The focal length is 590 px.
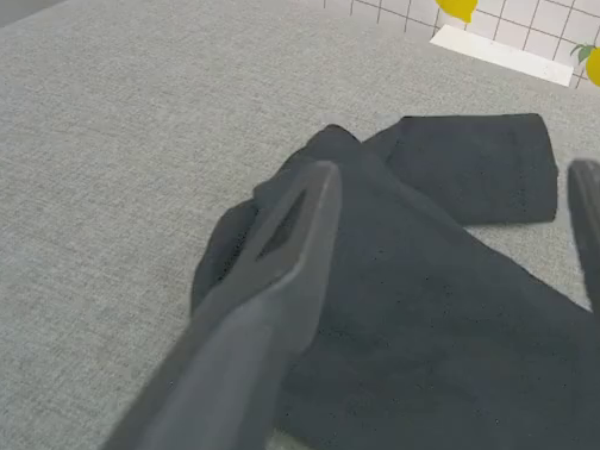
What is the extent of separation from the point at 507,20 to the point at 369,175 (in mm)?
713

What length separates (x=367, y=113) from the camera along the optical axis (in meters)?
0.323

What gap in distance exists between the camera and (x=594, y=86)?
826mm

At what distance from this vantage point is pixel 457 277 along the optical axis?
227 mm

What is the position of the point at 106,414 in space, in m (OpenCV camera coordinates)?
(-0.056, 0.056, 0.199)

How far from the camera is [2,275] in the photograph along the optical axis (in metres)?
0.238

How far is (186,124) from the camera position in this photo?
31.0 cm

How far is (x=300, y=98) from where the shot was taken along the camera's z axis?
33.3 cm

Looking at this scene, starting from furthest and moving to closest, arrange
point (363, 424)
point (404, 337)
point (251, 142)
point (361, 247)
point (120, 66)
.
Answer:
point (120, 66) → point (251, 142) → point (361, 247) → point (404, 337) → point (363, 424)

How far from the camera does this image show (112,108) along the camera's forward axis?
32.0 cm

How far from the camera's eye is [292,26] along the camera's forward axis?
408 millimetres

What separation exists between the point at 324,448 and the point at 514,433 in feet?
0.198

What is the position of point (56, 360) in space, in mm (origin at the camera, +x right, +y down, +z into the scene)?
(-75, 42, 213)

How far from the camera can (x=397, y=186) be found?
261 mm

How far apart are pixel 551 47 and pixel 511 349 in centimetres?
77.1

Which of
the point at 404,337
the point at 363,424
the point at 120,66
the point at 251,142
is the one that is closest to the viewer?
the point at 363,424

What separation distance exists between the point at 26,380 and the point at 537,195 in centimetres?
21.2

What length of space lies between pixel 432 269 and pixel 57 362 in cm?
13.0

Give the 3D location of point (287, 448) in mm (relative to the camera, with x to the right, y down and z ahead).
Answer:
(-3, 66, 189)

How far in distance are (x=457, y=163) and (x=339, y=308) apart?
0.344 ft

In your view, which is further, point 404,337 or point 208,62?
point 208,62

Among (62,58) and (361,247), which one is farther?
(62,58)

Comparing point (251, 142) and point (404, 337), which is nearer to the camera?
point (404, 337)
